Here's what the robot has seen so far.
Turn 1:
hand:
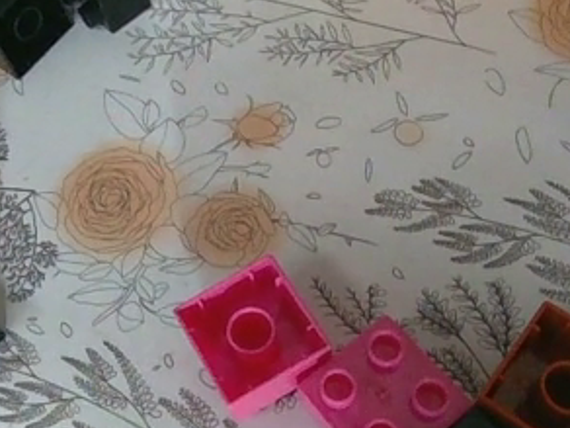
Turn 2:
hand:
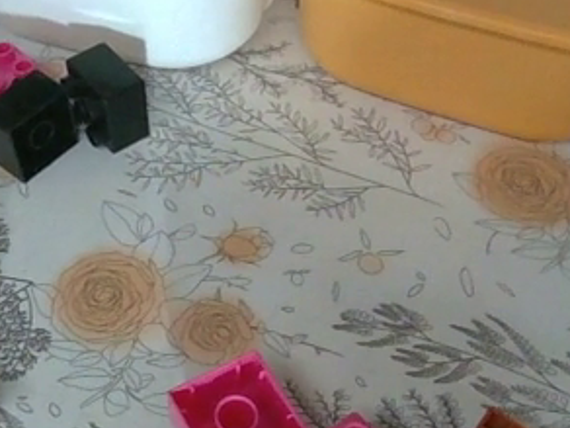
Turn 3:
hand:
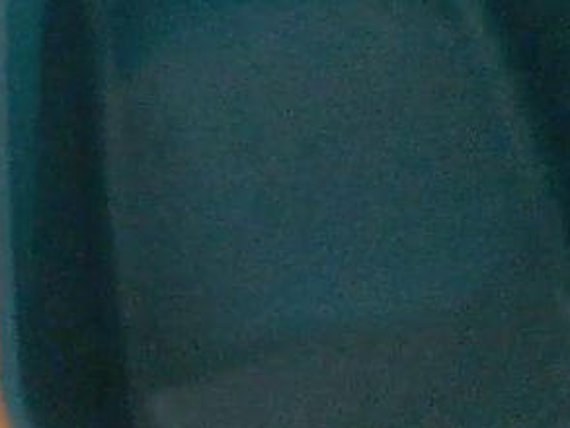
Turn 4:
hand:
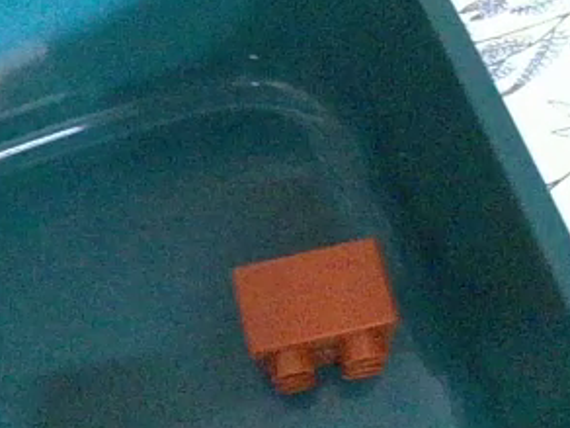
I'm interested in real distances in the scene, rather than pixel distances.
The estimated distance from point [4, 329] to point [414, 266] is 11 cm.
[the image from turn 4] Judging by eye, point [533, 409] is 15 cm from the camera.
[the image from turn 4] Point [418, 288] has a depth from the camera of 19 cm.
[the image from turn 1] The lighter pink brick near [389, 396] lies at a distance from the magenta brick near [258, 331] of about 4 cm.
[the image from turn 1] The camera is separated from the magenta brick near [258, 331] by 21 cm.
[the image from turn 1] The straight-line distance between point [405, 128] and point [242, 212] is 6 cm.
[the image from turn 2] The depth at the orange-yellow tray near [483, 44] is 29 cm.
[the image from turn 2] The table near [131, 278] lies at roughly 28 cm from the camera.
